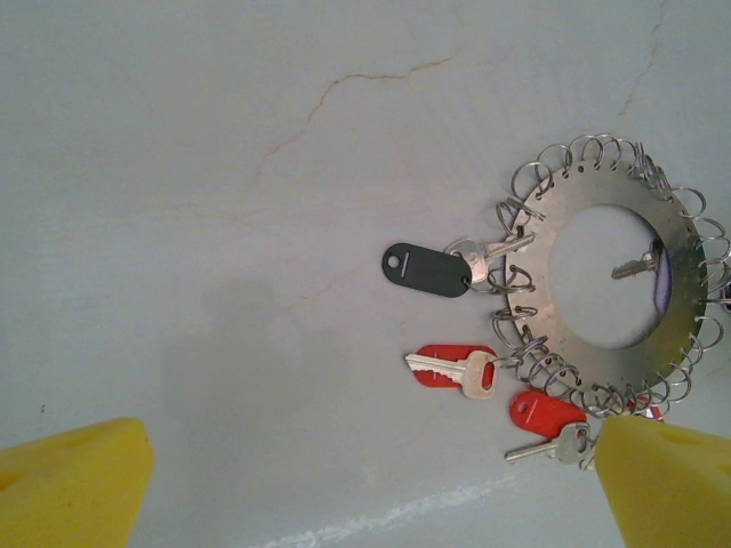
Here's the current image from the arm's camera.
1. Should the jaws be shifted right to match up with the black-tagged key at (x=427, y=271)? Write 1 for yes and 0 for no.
1
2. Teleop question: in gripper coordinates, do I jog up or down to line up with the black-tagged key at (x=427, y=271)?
down
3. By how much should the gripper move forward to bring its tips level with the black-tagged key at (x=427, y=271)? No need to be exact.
143 millimetres
